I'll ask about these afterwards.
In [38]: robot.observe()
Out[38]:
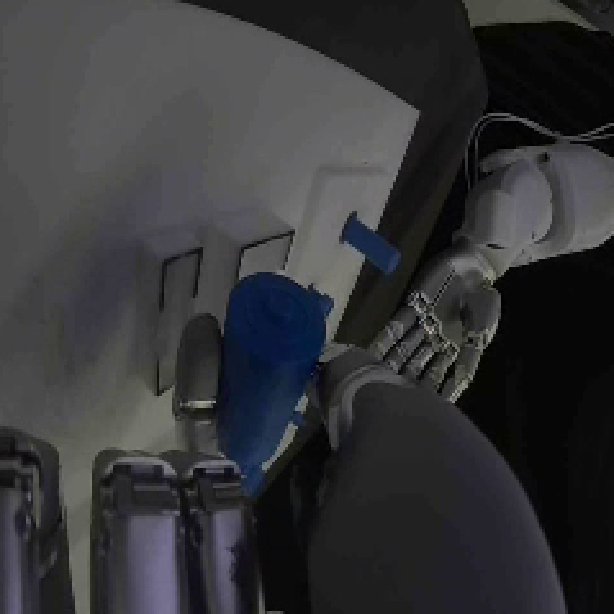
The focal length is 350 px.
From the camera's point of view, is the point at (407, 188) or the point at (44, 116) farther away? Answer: The point at (407, 188).
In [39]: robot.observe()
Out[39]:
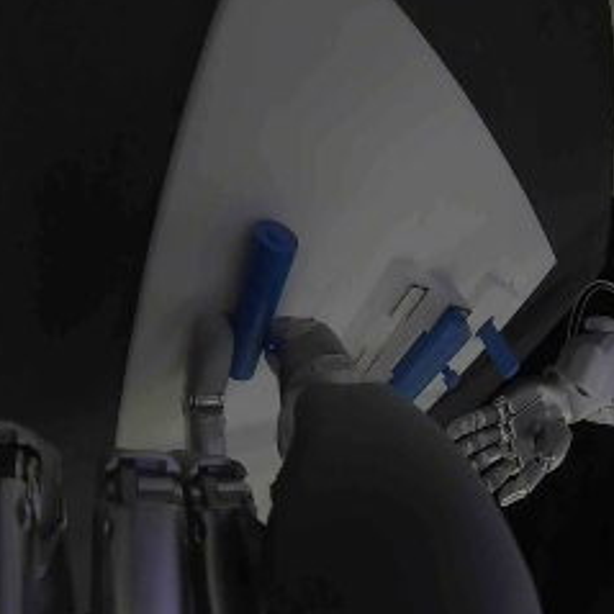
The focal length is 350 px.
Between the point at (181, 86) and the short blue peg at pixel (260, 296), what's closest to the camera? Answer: The point at (181, 86).
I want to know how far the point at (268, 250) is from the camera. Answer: 103mm.
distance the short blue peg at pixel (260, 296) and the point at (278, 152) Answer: 37mm.
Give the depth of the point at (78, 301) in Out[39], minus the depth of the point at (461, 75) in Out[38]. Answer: -304mm.
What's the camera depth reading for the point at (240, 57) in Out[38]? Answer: 116mm.
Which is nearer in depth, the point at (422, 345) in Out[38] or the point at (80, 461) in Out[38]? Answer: The point at (80, 461) in Out[38].
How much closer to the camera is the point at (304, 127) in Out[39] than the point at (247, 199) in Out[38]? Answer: 55mm.
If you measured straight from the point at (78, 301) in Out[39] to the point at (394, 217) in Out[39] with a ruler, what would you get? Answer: 120mm.
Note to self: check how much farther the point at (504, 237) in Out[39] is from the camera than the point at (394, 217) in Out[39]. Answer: 80mm.
